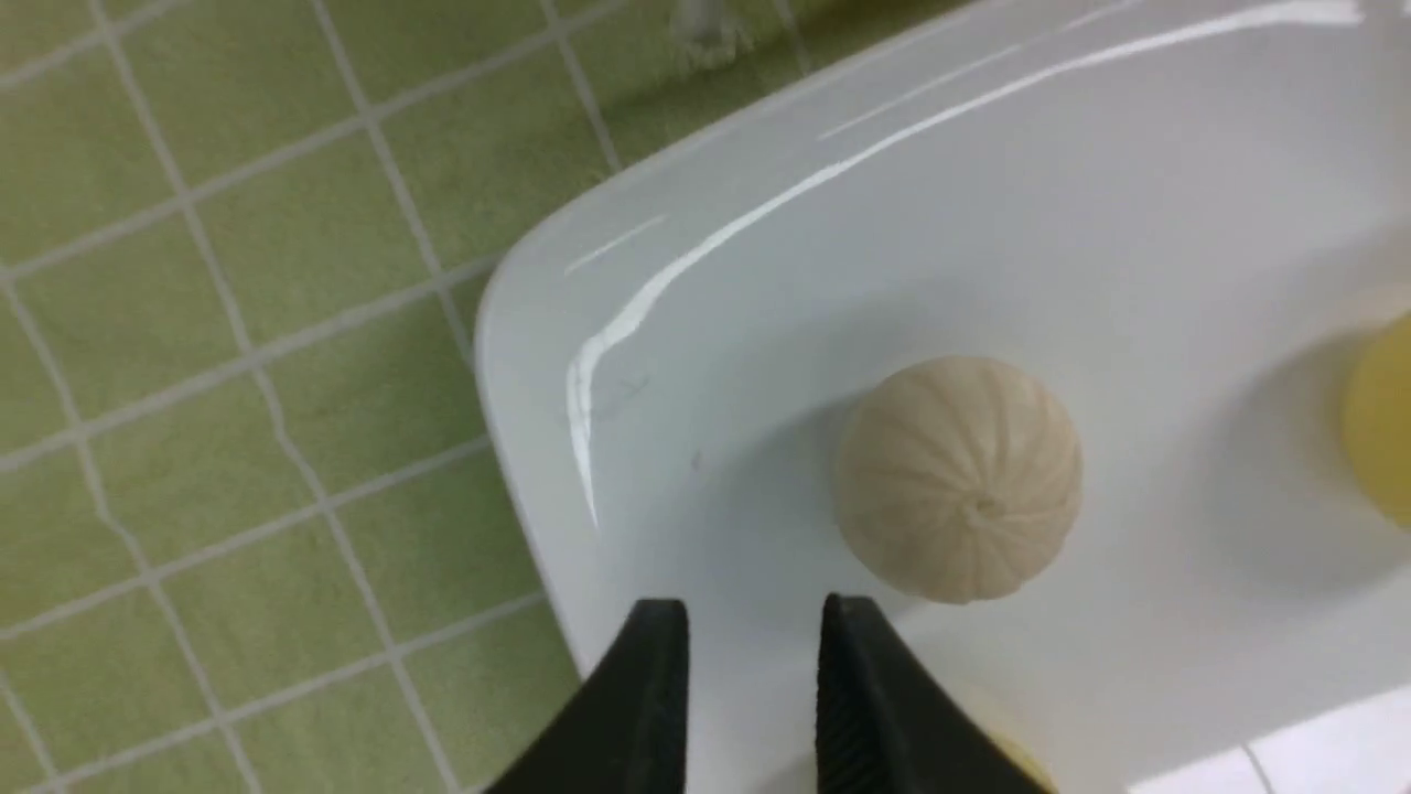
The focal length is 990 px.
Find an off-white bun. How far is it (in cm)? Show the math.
Pixel: (957, 475)
Edge pixels: (958, 356), (958, 602)
Apparent span = 602 - 356 = 246 px
Actual span ≈ 5.4 cm
Depth = focal length · actual span / apparent span = 990 · 5.4 / 246 = 21.7 cm
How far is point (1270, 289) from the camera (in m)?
0.23
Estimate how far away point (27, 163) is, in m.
0.24
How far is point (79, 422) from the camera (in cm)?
24.4
